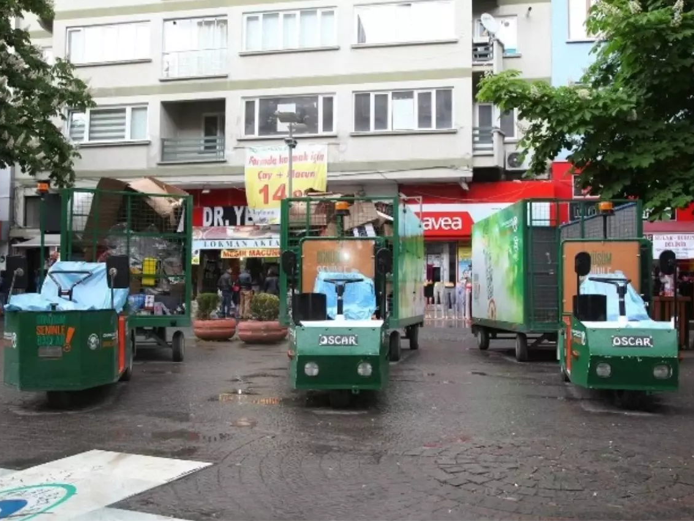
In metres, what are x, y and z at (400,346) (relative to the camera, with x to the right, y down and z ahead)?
(1.04, 1.67, 14.43)

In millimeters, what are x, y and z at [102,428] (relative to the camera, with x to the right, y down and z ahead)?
(-2525, 1731, 7636)

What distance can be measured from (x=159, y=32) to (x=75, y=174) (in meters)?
6.18

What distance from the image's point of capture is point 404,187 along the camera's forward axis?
25.1 metres

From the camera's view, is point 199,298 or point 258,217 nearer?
point 199,298

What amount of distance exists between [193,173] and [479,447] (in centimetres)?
2049

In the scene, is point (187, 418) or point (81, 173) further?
point (81, 173)

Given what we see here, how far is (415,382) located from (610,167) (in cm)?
655

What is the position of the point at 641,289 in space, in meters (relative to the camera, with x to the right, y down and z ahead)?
(4.22, 0.41, 10.67)

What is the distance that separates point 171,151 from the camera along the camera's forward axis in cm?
2623

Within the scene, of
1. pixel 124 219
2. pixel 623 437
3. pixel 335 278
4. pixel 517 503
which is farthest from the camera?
pixel 124 219

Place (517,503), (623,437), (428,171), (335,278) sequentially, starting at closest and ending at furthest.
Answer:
(517,503) < (623,437) < (335,278) < (428,171)

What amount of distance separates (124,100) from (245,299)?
9055 mm

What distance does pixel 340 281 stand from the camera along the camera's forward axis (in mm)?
9687

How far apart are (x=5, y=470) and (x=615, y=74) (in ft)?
45.6

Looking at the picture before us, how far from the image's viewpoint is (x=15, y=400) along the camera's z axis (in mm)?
9204

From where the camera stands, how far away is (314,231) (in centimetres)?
1231

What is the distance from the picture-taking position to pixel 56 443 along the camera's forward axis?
6966mm

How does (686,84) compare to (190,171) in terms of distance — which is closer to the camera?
(686,84)

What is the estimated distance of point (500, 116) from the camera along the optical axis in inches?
806

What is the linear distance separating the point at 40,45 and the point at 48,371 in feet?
76.3

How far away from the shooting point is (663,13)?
42.6 ft

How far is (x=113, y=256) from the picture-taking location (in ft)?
29.4
